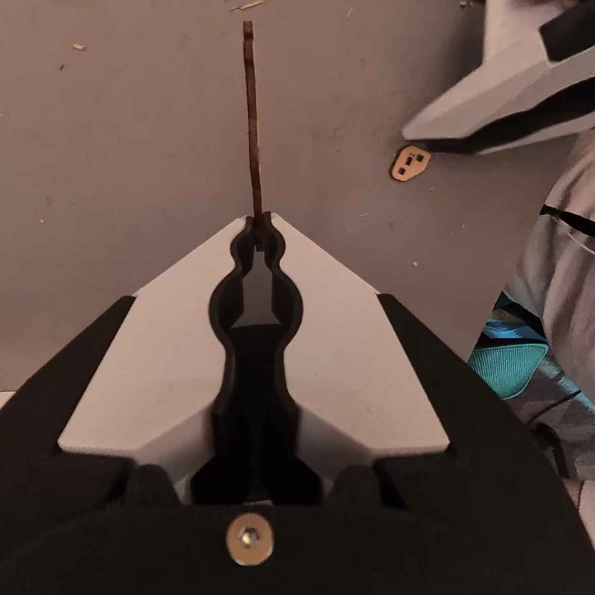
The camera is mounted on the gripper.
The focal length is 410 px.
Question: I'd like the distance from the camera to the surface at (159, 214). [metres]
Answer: 0.178 metres.

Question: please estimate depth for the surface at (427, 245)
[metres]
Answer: 0.252 metres.

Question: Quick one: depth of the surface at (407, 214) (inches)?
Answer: 9.2 inches.

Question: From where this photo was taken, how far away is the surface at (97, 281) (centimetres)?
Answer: 18.2 centimetres.

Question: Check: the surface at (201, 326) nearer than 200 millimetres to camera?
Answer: Yes.

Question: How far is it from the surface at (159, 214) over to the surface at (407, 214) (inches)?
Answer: 5.4 inches.

